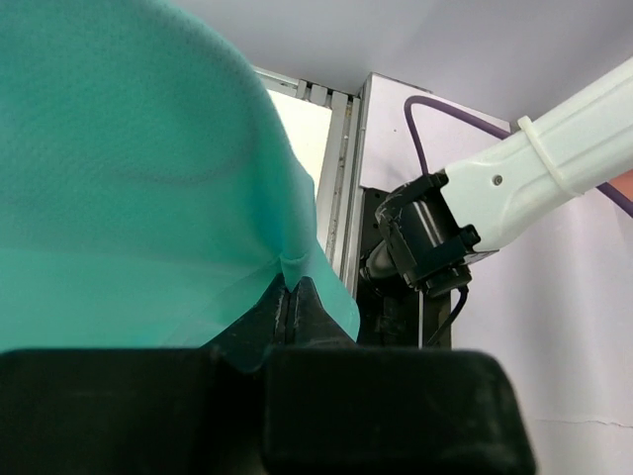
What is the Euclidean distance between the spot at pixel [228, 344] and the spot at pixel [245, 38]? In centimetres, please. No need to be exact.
51 cm.
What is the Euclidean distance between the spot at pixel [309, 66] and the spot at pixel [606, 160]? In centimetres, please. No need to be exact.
41 cm.
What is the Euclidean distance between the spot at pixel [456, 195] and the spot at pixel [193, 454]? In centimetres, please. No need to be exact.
27 cm.
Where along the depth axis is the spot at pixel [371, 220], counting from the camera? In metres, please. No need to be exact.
0.44 m.
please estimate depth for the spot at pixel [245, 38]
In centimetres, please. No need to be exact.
50 cm.
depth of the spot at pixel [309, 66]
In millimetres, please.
530 mm.
